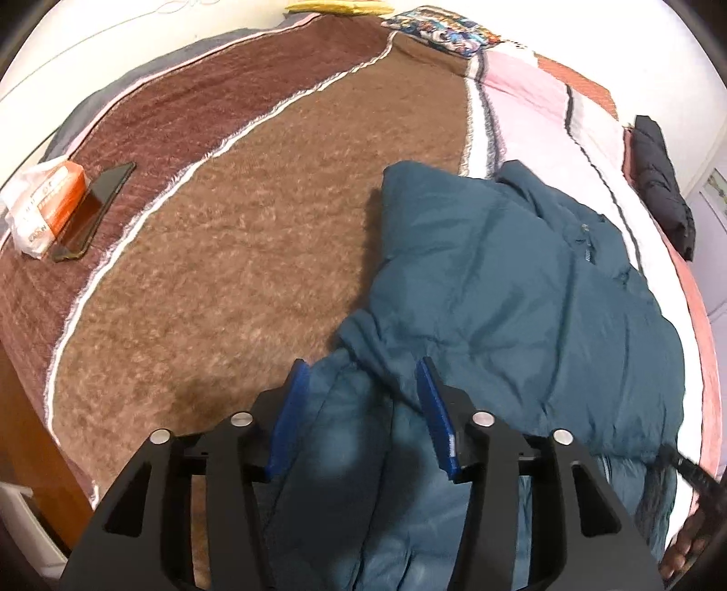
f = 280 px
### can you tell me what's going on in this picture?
a gripper with black and blue fingers is held over a dark blue-green garment spread on a brown-covered surface, with a packet and other cloths around it.

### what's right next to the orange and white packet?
a dark, flat, shiny object is lying right next to the packet.

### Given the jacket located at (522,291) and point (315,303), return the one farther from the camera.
Point (315,303)

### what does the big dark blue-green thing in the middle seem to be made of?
some kind of fabric

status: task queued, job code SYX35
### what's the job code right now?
the job code is SYX35.

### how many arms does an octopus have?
an octopus has eight arms.

